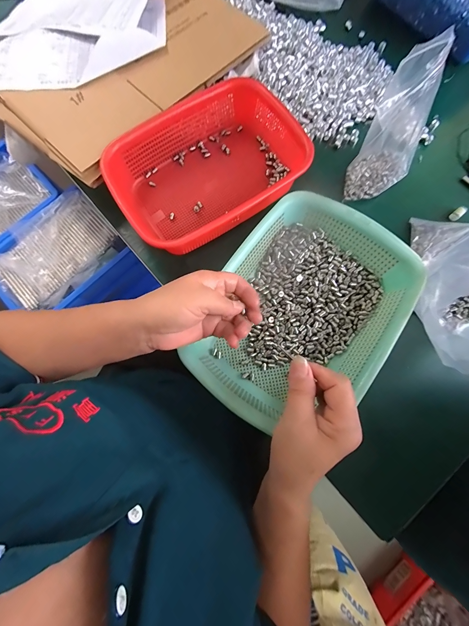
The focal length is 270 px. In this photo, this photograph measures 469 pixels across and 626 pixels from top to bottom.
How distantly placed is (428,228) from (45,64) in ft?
2.213

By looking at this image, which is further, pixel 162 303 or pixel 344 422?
pixel 162 303

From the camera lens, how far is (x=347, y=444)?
216 mm

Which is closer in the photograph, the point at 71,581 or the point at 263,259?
the point at 71,581

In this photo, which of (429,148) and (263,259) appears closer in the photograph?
(263,259)

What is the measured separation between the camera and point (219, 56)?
44.5 cm

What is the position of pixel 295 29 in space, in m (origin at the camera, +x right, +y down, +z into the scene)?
(0.118, -0.552, 0.518)

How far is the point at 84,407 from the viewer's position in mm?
218

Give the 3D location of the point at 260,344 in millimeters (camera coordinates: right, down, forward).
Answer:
(38, 45, 383)

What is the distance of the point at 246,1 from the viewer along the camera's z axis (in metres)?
0.524

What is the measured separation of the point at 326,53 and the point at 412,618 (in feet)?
5.466

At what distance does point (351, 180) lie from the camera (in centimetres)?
44.2

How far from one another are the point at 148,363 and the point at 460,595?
1.682 ft

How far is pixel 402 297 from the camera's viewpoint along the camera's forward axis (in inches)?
13.77

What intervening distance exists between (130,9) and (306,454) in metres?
0.711

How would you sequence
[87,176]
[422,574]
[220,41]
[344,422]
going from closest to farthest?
[344,422] → [87,176] → [220,41] → [422,574]

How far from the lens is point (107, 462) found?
19.7cm

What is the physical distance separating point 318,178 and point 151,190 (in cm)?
29.7

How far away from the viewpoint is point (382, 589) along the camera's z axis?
93.6cm

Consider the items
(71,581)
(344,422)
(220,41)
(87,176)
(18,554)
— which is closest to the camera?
(18,554)

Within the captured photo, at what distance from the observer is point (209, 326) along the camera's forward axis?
30.1cm

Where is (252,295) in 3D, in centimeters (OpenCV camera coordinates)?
(2.0, -2.0, 29.9)

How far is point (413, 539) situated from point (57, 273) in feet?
3.291
